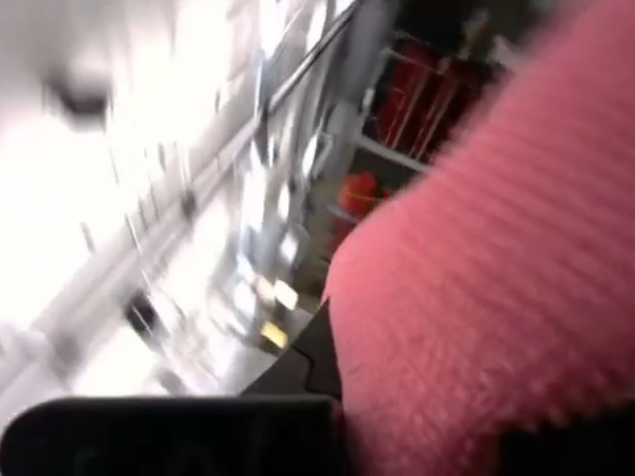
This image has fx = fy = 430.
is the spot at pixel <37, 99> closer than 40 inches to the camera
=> no
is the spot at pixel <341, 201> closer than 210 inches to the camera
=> yes
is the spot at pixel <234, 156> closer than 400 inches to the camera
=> yes
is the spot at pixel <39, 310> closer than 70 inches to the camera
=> no
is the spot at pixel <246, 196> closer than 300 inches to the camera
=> yes
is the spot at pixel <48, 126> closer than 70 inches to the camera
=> no
